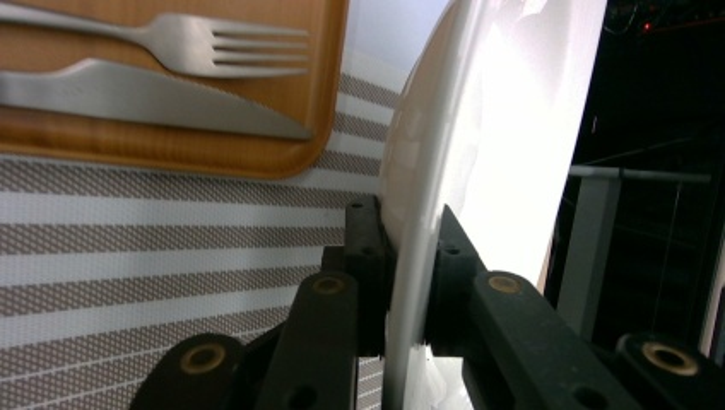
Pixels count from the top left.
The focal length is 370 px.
Can you tell how far the surface at (86, 374) is from the camera in metres? around 0.150 m
Compare the surface at (467, 24) with the surface at (580, 304): which one is closer to the camera? the surface at (467, 24)
Distance, the surface at (383, 130) to the surface at (440, 127) in metres? around 0.178 m
Now find how far the surface at (467, 24) is from the surface at (693, 115). (in metres) around 1.767 m
Is the surface at (383, 130) farther from the camera than the surface at (440, 127)? yes
What's the depth to the surface at (693, 115) in metres? around 1.340 m
